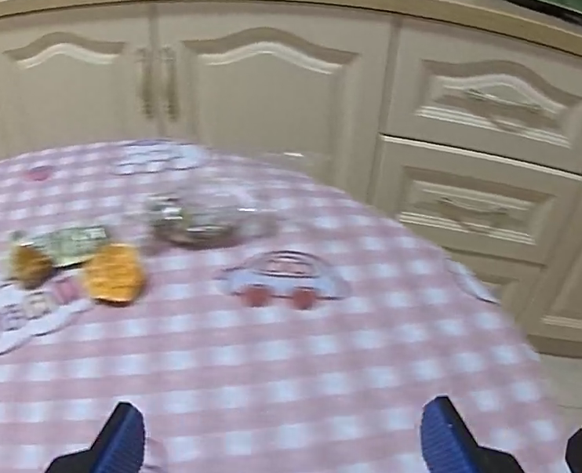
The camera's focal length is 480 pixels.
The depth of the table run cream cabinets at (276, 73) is 78.6 cm.
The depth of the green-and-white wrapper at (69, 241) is 28.1 cm.
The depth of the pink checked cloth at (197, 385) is 21.3 cm.
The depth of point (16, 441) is 18.0 cm.
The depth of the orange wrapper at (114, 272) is 26.0 cm.
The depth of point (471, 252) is 94.3 cm.
